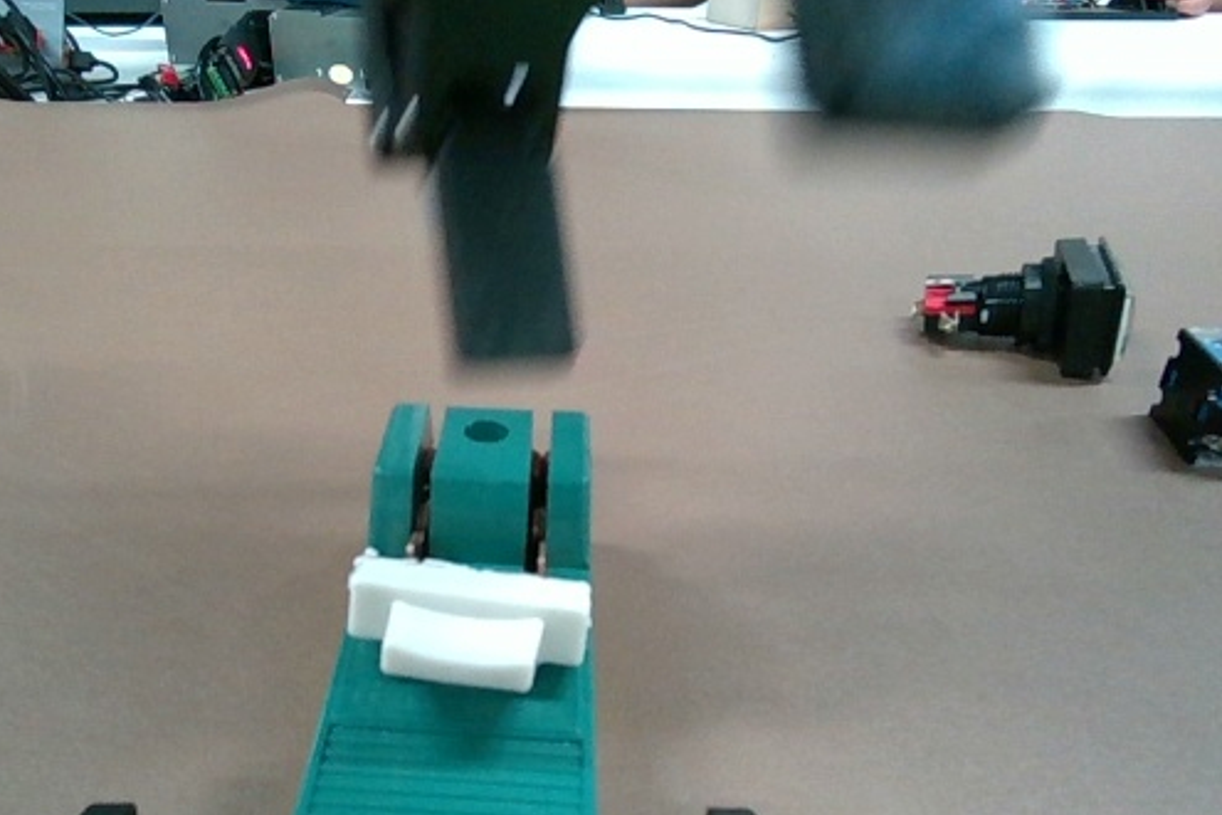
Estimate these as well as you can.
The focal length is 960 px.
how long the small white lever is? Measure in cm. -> About 3.9 centimetres.
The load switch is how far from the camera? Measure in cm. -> About 14.4 centimetres.
